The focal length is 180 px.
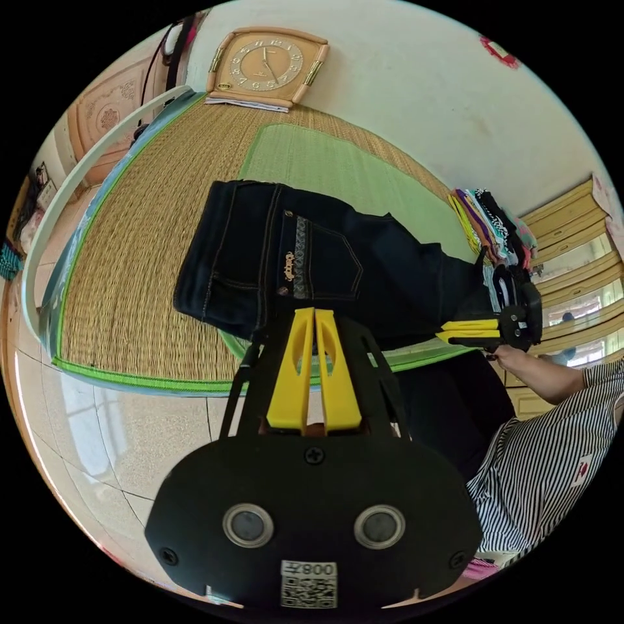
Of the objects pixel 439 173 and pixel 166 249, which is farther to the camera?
pixel 439 173

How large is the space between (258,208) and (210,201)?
93mm

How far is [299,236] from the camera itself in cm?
35.3

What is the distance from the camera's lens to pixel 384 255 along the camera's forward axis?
18.43 inches

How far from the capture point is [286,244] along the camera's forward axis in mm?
337

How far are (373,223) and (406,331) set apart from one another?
0.313 metres

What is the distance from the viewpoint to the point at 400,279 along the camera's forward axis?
0.483 m

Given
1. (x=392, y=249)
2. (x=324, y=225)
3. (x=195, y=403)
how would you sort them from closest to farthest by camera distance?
(x=324, y=225)
(x=392, y=249)
(x=195, y=403)

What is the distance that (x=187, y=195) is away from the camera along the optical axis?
1.000ft

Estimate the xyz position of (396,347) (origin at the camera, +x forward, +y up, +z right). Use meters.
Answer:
(0.409, -0.071, 0.195)

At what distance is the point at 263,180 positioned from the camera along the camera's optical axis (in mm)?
395

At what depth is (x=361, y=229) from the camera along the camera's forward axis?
0.439 meters

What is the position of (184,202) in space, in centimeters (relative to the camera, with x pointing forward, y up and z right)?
(30.0, 26.1, -29.5)

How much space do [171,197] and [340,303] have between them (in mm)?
464

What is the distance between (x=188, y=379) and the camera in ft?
0.817

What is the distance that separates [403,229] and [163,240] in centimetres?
67.0

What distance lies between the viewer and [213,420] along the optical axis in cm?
81.3

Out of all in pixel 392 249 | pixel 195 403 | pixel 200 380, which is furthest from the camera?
pixel 195 403

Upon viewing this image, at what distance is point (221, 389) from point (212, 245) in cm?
23.8

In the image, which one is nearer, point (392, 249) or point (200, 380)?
point (200, 380)

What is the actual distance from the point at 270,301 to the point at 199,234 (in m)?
0.170

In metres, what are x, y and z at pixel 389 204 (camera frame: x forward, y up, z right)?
(0.585, 0.433, 0.286)
